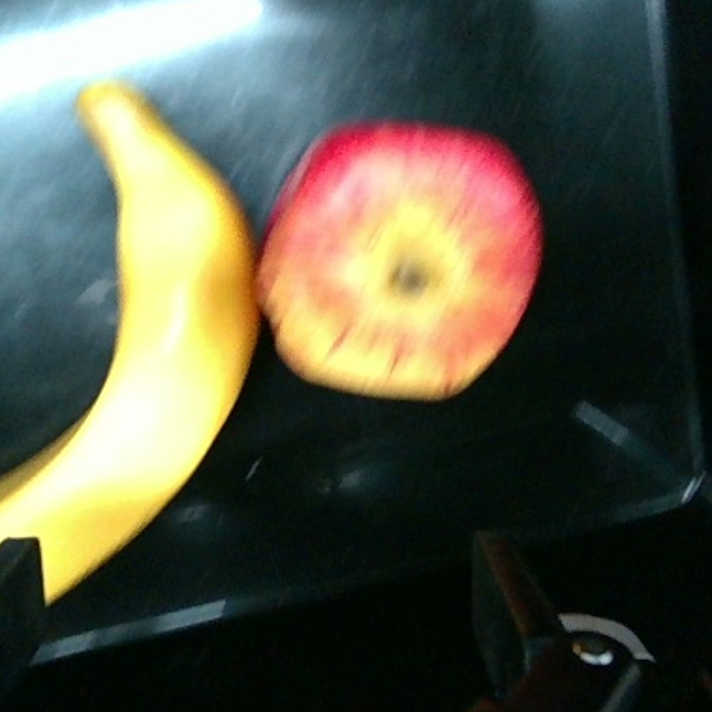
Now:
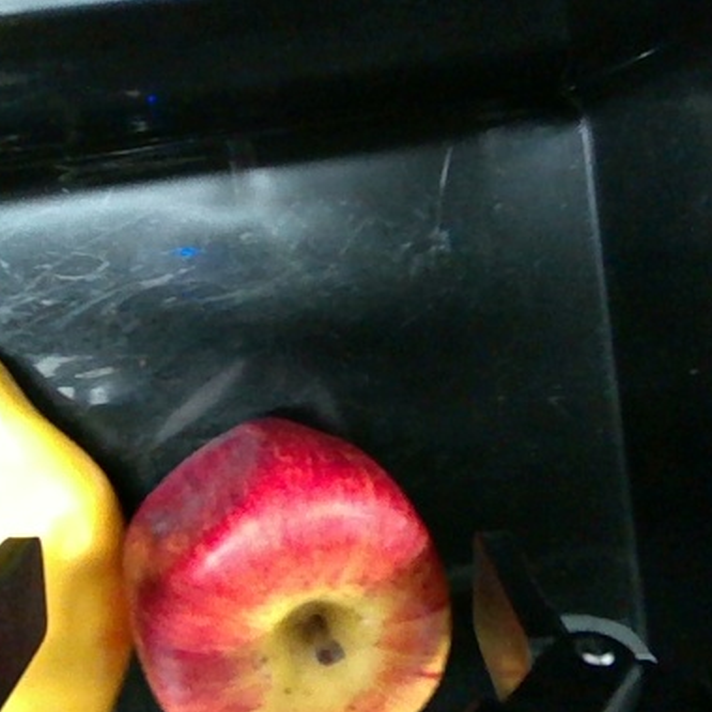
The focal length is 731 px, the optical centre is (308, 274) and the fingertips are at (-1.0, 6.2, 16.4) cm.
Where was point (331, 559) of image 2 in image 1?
[438, 201]
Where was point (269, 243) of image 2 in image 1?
out of view
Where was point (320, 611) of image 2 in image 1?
[418, 272]
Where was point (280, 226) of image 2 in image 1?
out of view
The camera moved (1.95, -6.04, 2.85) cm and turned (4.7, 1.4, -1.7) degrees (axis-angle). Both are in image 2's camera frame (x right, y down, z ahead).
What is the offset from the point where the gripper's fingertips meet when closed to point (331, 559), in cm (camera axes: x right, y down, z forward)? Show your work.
Same point in image 1: (438, 201)
Lens distortion: small
With the camera's turn undone = (438, 201) rotated by (-4.7, -1.4, 1.7) degrees = (420, 265)
Disparity in y = 265 − 559 = -294 px
Pixels from centre = 265 − 274 = -9 px
Depth = (focal length × move down − pixels from centre × move ahead) / disparity = (731 × (-6.04) − (-9) × 2.85) / (-294) = (-4415.24 − (-25.65)) / (-294) = -4389.59 / (-294) = 14.9 cm
Right of the camera = (x − centre x) × depth / focal length = (331 − 308) × 14.9 / 731 = 0.5 cm
Down from the camera = (y − centre y) × depth / focal length = (559 − 274) × 14.9 / 731 = 5.8 cm
From the fingertips = (right, down, depth) − fingertips = (0.5, 5.8, 14.9) − (-1.0, 6.2, 16.4) = (1.5, -0.4, -1.5) cm
Is that point where the fingertips would close? yes
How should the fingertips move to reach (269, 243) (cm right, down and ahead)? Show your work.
Same point in image 1: out of view, so can't triangulate
Depth ≈ 19.8 cm
Right of the camera = (x − centre x) × depth / focal length = (269 − 308) × 19.8 / 731 = -1.1 cm
Down from the camera = (y − centre y) × depth / focal length = (243 − 274) × 19.8 / 731 = -0.8 cm
From the fingertips = (right, down, depth) − fingertips = (-1.1, -0.8, 19.8) − (-1.0, 6.2, 16.4) = (-0.1, -7.0, 3.4) cm
Is that point where the fingertips would close? no
